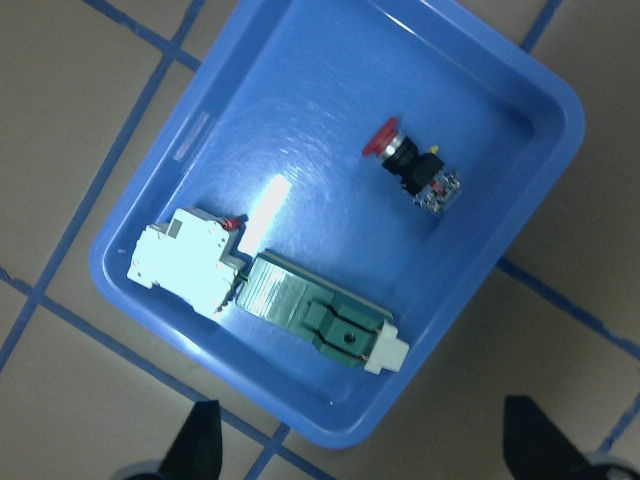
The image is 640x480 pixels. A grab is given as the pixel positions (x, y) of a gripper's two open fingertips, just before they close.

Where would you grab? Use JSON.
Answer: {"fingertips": [[386, 194], [434, 141]]}

